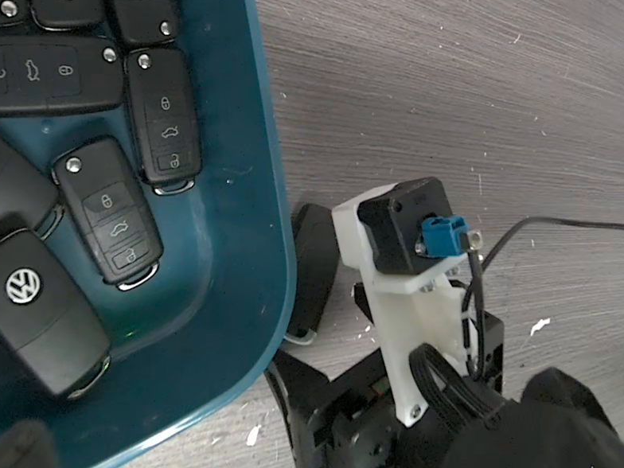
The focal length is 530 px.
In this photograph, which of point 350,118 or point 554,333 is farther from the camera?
point 554,333

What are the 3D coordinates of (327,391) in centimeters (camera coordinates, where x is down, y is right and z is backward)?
(6.4, 0.6, -25.0)

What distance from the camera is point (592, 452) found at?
88mm

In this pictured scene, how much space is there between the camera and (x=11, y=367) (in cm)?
23.5

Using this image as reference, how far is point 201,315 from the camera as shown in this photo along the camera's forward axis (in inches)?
11.00

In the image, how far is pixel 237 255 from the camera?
0.279 metres

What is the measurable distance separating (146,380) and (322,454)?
85 millimetres

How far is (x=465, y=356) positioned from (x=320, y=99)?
0.176 metres

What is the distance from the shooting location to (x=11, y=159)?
0.698ft

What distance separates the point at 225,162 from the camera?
0.265 meters

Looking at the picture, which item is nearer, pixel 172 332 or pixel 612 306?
pixel 172 332

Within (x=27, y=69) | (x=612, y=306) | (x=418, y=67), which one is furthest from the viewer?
(x=612, y=306)

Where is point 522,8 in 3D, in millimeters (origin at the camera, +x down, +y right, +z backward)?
(-200, 197, -486)

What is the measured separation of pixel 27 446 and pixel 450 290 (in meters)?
0.175

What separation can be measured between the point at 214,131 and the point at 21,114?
0.287ft

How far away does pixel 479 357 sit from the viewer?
9.37 inches

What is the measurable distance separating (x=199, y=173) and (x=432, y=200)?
0.382 feet

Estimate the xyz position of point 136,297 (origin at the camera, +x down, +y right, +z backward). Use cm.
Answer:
(2.8, -8.7, -26.9)

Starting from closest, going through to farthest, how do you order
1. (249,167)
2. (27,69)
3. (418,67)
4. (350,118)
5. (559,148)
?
(27,69) < (249,167) < (350,118) < (418,67) < (559,148)

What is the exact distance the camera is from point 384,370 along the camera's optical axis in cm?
25.5

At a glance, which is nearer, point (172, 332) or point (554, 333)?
point (172, 332)

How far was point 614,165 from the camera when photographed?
0.617 meters

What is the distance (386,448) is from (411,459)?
0.011 meters
